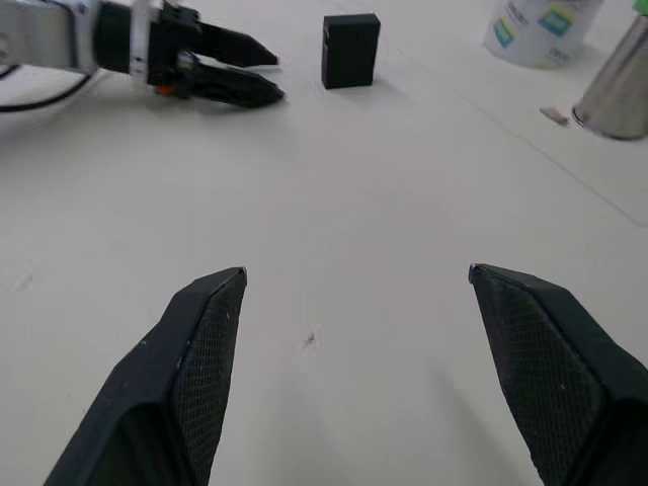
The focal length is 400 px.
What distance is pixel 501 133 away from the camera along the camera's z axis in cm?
31.3

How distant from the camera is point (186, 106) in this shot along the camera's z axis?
1.041 ft

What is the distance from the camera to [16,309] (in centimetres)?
19.8

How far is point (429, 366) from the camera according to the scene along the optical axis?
0.174 m

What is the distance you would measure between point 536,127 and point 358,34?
0.161 meters

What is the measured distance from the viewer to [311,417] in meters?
0.156

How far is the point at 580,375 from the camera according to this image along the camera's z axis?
6.2 cm

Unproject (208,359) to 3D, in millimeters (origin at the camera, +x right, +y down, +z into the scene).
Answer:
(-20, 21, 72)

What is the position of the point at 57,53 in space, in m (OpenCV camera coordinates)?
(-0.182, -0.132, 0.274)

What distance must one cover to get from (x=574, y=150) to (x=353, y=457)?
0.925 ft

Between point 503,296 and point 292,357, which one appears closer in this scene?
point 503,296

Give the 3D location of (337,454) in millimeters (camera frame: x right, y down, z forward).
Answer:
(7, 79, 148)

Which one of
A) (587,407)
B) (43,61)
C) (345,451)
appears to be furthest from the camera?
(43,61)

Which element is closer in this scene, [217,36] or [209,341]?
[209,341]

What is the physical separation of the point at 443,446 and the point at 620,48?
0.315 meters

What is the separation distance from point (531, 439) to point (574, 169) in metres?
0.272

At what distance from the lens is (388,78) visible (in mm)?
360

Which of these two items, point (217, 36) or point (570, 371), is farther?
point (217, 36)

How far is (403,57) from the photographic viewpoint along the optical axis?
389mm

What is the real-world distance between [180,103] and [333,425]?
27.2 centimetres

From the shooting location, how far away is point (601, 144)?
309 mm

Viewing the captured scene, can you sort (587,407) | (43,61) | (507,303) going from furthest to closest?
(43,61), (507,303), (587,407)

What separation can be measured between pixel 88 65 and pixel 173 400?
31.0 cm
